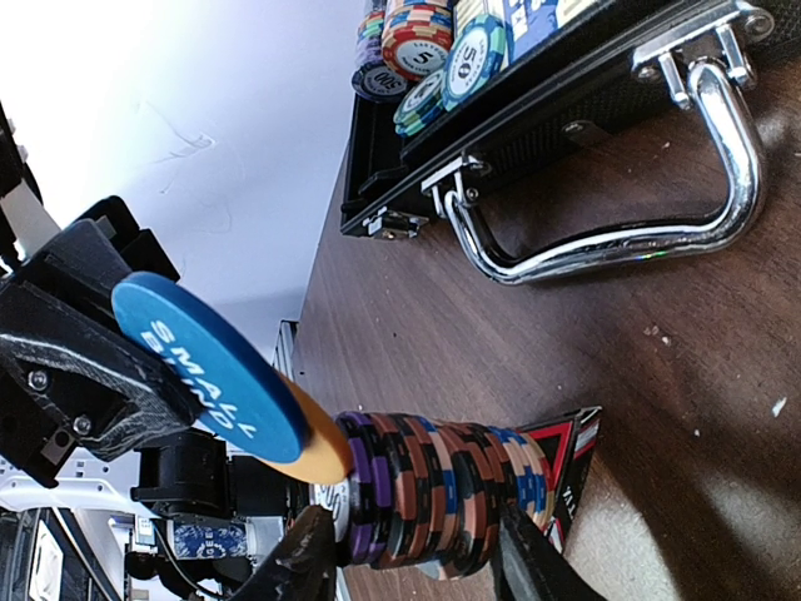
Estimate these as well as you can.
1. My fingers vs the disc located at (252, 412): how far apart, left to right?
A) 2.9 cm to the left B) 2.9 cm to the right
A)
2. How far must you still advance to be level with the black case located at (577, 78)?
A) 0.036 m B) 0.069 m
A)
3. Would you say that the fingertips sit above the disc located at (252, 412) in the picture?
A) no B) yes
A)
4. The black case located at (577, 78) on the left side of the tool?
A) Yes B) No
B)
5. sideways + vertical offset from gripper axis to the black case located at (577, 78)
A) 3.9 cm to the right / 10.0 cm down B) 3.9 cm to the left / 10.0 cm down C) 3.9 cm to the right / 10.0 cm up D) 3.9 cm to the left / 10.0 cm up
C)
